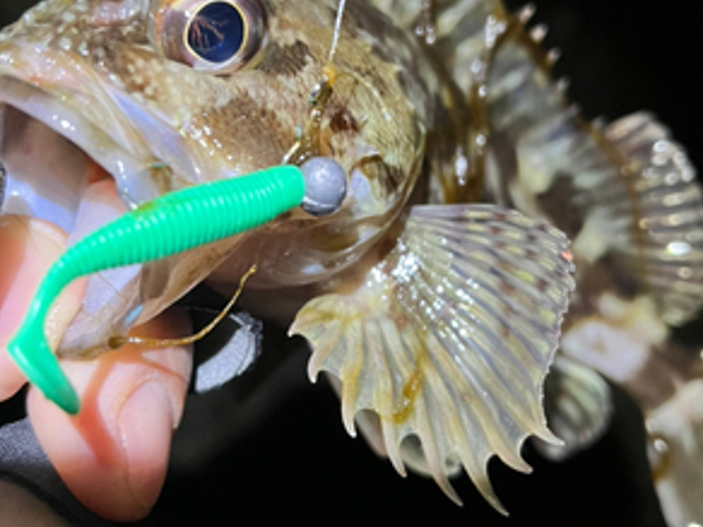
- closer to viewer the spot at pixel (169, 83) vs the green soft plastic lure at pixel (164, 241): green soft plastic lure at pixel (164, 241)
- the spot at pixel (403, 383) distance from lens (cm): 16.2
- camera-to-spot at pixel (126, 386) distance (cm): 12.9
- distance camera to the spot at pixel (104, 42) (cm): 13.2
